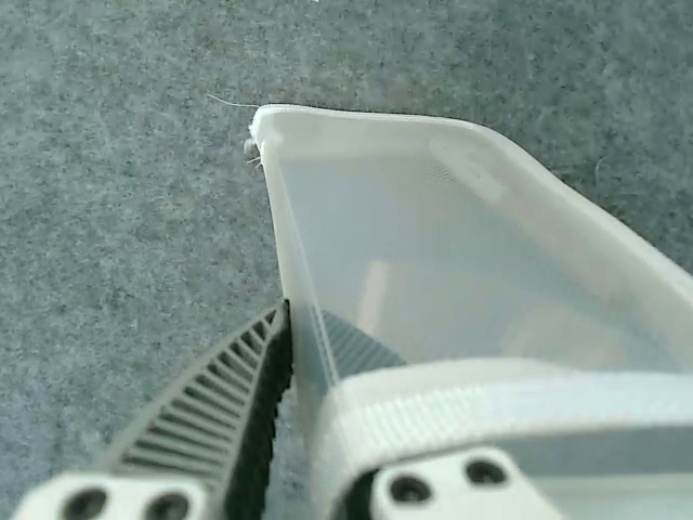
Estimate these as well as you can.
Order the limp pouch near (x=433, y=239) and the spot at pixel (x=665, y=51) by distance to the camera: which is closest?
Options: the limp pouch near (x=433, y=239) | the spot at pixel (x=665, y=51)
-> the limp pouch near (x=433, y=239)
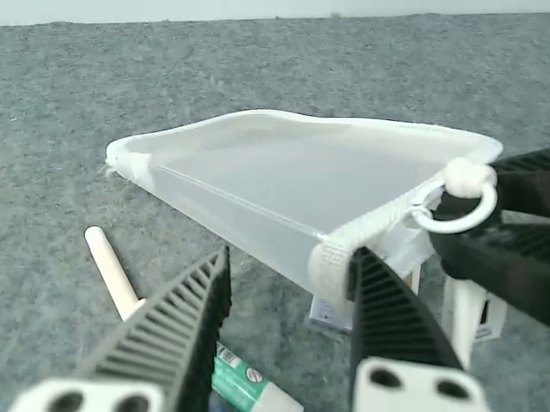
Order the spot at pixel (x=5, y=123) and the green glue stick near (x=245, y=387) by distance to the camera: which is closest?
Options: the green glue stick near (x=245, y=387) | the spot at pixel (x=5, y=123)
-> the green glue stick near (x=245, y=387)
